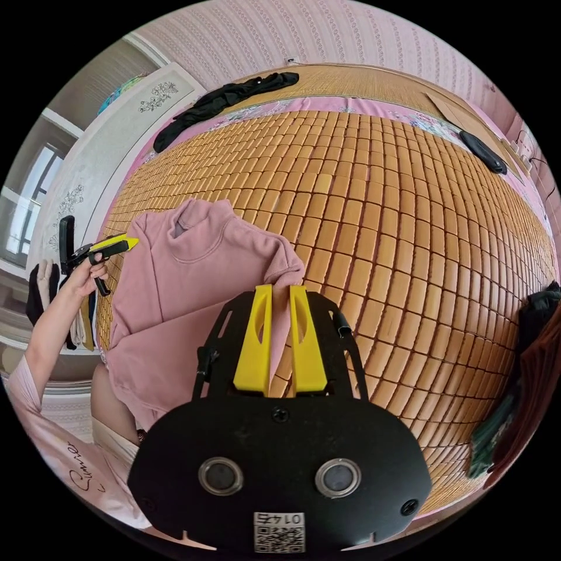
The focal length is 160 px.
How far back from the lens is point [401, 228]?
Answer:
0.160 metres
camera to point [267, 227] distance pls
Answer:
0.213 metres
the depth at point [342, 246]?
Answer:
0.178 metres
